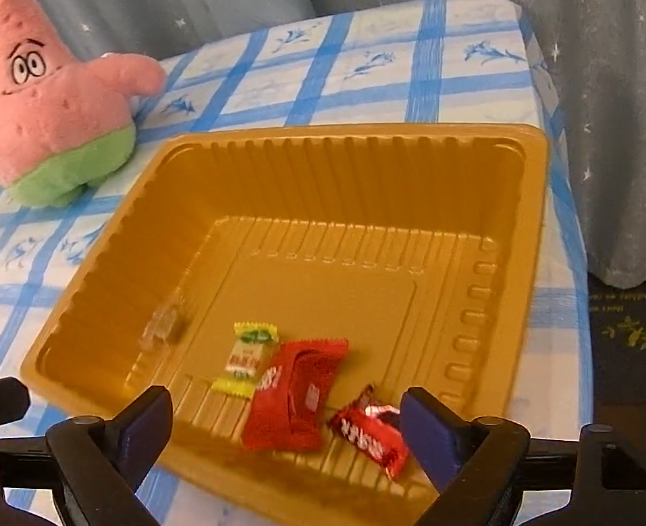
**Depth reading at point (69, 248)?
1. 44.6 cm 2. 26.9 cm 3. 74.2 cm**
1. 44.6 cm

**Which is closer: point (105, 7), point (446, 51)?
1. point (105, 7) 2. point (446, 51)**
2. point (446, 51)

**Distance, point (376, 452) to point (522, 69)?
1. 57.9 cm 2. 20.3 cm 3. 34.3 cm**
3. 34.3 cm

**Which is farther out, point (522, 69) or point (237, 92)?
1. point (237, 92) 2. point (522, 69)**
1. point (237, 92)

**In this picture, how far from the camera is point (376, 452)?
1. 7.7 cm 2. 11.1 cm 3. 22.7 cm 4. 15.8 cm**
3. 22.7 cm

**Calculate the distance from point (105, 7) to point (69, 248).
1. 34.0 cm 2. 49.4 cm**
2. 49.4 cm

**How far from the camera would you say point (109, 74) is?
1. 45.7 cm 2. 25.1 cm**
1. 45.7 cm

